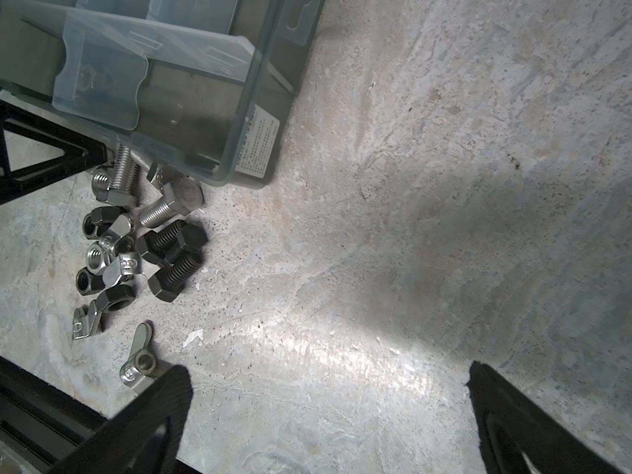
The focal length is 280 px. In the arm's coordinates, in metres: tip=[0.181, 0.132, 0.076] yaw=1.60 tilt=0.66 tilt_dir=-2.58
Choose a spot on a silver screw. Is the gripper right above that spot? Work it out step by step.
Silver screw: at (123, 172)
Where the gripper would land: (368, 324)
Error right in the image ~ -0.192 m
Error up in the image ~ 0.098 m
Image right, in the arm's axes = (cos(yaw), sin(yaw)) = (cos(1.60), sin(1.60)) = (-0.029, 1.000)
Image up, in the arm's axes = (-sin(yaw), cos(yaw)) = (-1.000, -0.029)
Move = error right * image right + error up * image up = -0.192 * (-0.029, 1.000) + 0.098 * (-1.000, -0.029) = (-0.092, -0.195) m
New position = tip + move = (0.181, 0.132) + (-0.092, -0.195) = (0.089, -0.063) m
Distance to move = sqrt((-0.092)**2 + (-0.195)**2) = 0.216 m
Lined up (within 0.02 m)? 0.216 >= 0.02, so no
